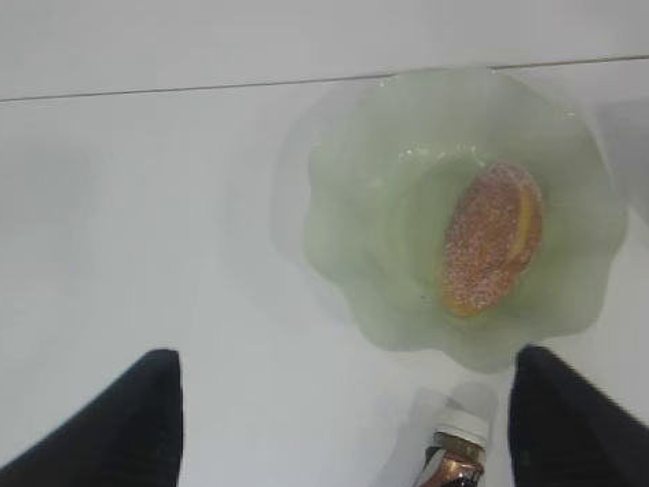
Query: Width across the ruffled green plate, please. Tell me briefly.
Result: About 21.1 cm.
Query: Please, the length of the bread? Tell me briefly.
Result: Maybe 11.3 cm.
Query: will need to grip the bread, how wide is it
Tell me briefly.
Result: 5.8 cm wide.
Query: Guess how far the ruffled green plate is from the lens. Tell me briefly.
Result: 51.8 cm.
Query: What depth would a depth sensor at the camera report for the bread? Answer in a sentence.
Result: It's 44.5 cm away.
